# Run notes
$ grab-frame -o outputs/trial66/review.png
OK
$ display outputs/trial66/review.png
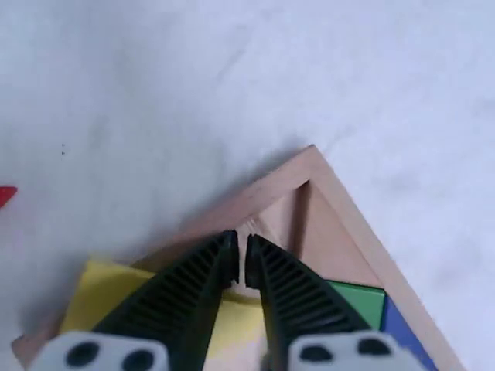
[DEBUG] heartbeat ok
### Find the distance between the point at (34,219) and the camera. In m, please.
0.115 m

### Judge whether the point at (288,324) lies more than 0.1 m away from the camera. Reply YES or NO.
NO

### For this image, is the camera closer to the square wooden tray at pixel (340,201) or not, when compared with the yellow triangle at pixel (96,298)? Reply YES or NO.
NO

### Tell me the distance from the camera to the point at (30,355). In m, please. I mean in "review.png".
0.109 m

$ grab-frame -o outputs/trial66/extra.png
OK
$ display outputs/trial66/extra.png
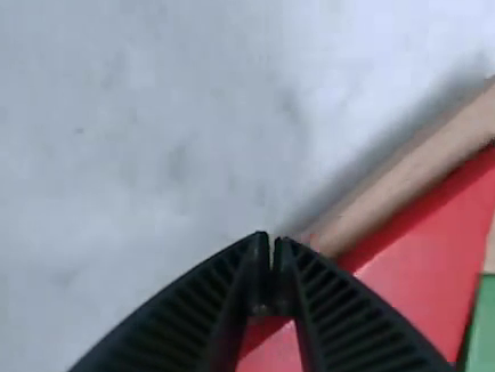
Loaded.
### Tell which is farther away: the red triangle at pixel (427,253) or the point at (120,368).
the red triangle at pixel (427,253)

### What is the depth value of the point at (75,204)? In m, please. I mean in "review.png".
0.117 m

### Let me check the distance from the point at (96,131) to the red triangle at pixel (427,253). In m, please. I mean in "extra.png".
0.085 m

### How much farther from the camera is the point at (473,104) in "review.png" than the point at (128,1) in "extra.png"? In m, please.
0.029 m

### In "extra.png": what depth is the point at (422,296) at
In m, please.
0.127 m

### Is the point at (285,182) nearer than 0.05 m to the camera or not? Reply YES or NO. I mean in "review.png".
NO

